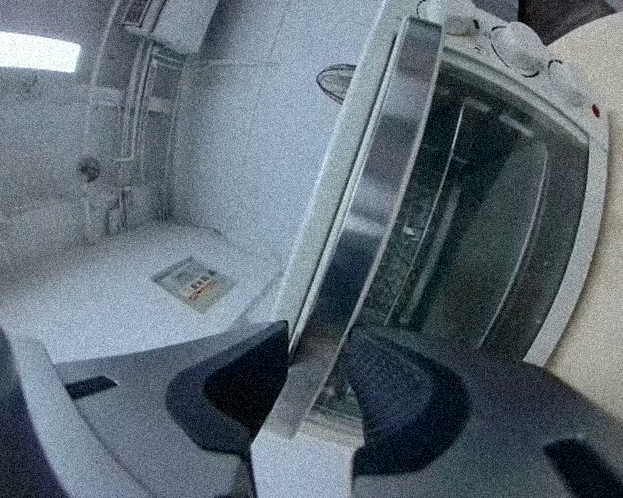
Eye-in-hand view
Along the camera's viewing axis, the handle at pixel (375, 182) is 0.12 m out.
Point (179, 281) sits 1.43 m from the camera.
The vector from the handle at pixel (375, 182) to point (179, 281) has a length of 1.69 m.
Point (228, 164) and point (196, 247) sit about 0.84 m from each other.
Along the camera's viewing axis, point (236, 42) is 1.31 m out.
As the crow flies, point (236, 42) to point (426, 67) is 2.29 m.
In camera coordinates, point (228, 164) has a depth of 1.77 m.
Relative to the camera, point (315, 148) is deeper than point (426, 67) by 1.41 m.
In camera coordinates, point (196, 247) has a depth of 1.81 m.
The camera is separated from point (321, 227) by 0.13 m.
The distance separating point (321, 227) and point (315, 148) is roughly 1.59 m.
